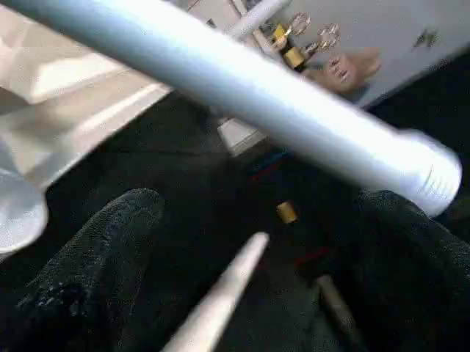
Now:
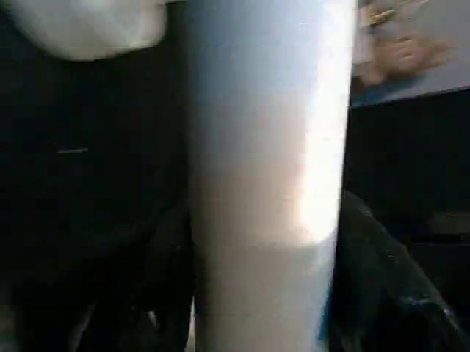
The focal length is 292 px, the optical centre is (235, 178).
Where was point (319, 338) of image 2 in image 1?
out of view
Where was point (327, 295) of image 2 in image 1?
out of view
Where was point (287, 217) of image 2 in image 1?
out of view
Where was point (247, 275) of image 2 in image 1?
out of view
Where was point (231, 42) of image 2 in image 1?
out of view
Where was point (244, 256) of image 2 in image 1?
out of view
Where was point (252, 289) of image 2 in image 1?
out of view
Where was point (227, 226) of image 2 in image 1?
out of view
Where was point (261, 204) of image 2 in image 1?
out of view
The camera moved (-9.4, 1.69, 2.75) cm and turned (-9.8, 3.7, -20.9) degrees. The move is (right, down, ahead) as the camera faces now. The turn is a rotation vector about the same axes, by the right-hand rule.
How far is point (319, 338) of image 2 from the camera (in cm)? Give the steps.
In image 1: out of view, so can't triangulate
Depth ≈ 7.8 cm
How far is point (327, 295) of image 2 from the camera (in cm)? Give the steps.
In image 1: out of view, so can't triangulate
Depth ≈ 7.7 cm
